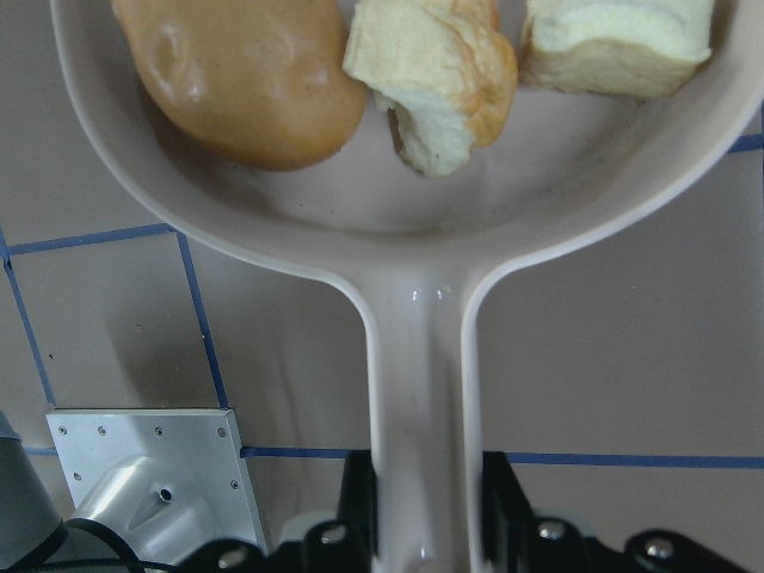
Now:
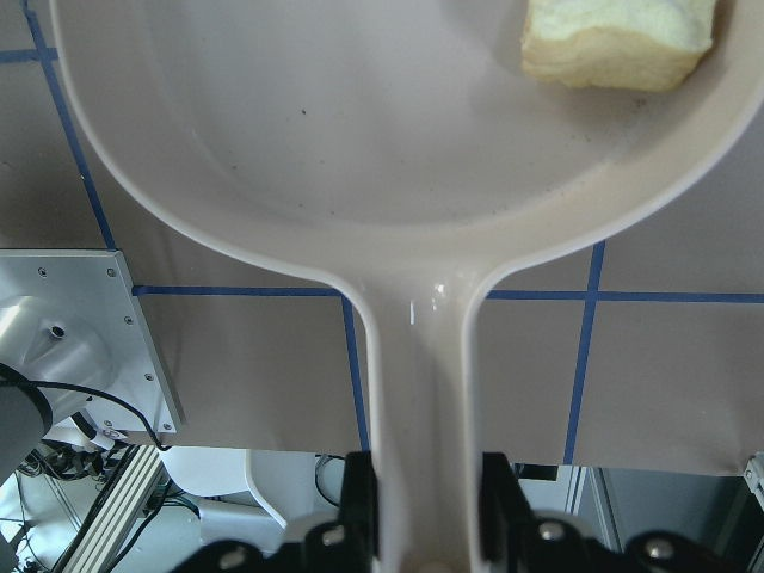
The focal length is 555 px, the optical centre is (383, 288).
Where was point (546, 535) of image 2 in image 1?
on the gripper
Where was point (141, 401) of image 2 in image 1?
out of view
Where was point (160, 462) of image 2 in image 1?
out of view
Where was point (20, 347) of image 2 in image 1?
[127, 511]
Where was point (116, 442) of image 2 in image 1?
out of view
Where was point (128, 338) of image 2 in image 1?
[232, 503]
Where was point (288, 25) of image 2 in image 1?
[384, 157]
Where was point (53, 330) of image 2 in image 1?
[161, 493]
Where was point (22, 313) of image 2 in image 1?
[135, 474]
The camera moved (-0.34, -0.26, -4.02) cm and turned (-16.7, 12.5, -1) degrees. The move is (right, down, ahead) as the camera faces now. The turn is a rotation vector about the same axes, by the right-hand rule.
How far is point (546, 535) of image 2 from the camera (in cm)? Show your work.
In image 1: it moves with the camera, so can't triangulate
Estimated depth ≈ 11.1 cm
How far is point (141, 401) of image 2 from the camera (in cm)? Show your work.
In image 1: out of view, so can't triangulate
Estimated depth ≈ 63.0 cm
